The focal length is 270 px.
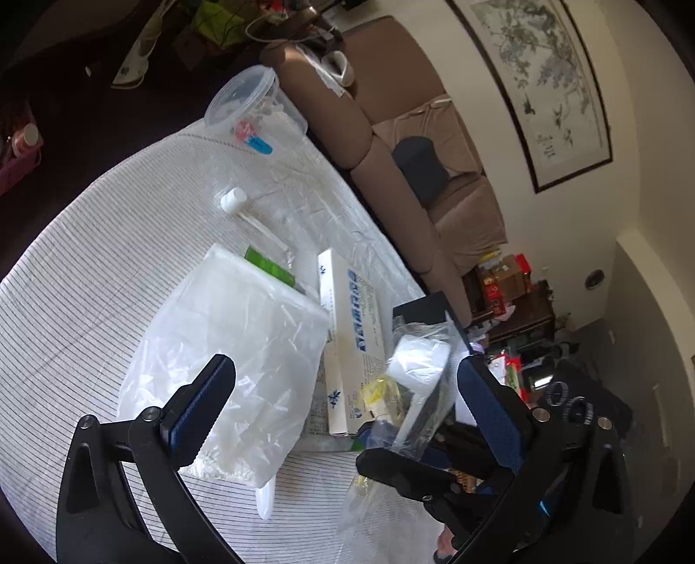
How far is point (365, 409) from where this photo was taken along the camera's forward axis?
0.307 metres

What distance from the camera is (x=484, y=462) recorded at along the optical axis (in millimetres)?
124

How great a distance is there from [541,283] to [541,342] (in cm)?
71.1

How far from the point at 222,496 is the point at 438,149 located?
5.221ft

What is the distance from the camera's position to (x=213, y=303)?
17.4cm

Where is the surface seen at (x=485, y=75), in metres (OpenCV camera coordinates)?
(0.886, -1.299, 1.152)

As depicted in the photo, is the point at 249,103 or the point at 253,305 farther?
the point at 249,103

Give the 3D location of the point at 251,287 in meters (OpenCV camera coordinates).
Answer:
(-0.074, 0.005, 0.205)

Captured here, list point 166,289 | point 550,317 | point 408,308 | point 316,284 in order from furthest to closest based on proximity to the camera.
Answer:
point 550,317 > point 408,308 > point 316,284 > point 166,289

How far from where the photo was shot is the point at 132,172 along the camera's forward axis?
7.20 inches

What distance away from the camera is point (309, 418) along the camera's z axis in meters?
0.261

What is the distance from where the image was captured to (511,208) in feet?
5.933

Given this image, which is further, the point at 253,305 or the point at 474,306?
the point at 474,306

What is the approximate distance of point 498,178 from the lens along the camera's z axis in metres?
1.657

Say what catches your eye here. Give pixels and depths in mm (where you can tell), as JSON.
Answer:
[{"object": "striped cloth", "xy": [87, 278]}, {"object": "white bag", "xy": [226, 347], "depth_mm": 158}]

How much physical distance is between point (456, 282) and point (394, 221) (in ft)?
2.316

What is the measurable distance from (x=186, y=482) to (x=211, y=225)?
243 mm

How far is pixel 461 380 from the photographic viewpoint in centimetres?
10.4
